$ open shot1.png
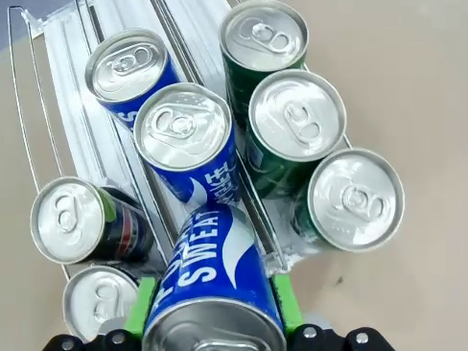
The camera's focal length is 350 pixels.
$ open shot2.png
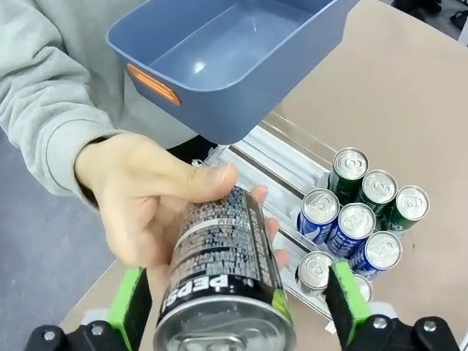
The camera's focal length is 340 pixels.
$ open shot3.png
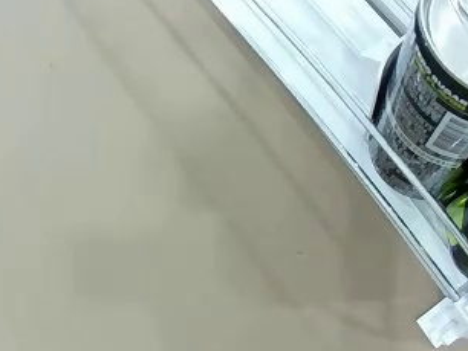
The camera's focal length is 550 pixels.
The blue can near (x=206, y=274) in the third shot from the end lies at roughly 113 mm from the camera.
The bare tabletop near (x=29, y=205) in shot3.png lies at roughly 279 mm from the camera.
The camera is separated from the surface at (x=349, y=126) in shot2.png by 642 mm.
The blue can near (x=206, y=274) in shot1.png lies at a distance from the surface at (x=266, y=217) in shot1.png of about 183 mm.
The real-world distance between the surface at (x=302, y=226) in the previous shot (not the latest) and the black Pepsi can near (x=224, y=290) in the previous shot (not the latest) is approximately 405 mm.
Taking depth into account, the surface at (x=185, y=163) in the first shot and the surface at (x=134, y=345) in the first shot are 87 mm apart.
